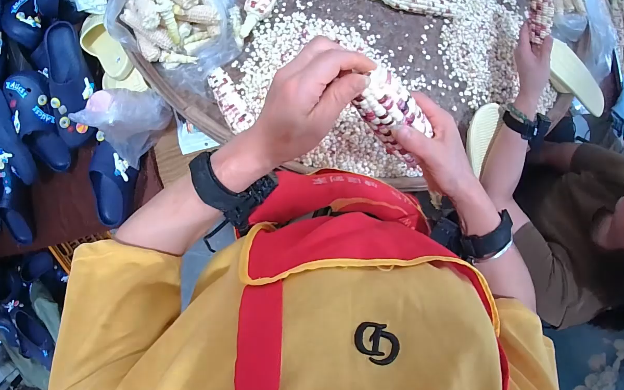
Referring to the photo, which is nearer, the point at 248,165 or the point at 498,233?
the point at 248,165

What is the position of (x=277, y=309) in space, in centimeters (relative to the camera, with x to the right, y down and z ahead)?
(-1.8, 6.3, 16.8)

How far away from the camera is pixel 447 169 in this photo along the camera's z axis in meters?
0.28

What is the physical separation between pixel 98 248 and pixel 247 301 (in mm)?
177

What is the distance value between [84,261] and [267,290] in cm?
19.1

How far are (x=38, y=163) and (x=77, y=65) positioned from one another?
0.27 metres

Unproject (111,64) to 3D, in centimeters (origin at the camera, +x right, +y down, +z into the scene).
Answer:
(-41.2, -27.9, 53.1)

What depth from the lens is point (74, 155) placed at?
60.5 centimetres

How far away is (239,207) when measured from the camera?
12.55 inches

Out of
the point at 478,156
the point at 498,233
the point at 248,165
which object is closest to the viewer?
the point at 248,165

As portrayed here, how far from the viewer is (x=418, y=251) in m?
0.22

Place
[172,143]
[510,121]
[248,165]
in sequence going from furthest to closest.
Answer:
[172,143]
[510,121]
[248,165]

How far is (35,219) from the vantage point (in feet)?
2.06

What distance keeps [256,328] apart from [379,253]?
0.309 feet

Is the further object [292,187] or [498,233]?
[292,187]

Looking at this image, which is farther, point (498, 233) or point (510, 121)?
point (510, 121)

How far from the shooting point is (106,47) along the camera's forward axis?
0.54 metres

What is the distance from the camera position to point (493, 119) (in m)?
0.54

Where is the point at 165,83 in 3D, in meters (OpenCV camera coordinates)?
(-0.276, -0.217, 0.538)

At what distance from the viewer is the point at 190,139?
24.82 inches

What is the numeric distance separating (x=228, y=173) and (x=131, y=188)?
47.0cm

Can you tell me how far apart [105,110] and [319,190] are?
318 millimetres

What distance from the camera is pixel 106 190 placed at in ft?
1.95
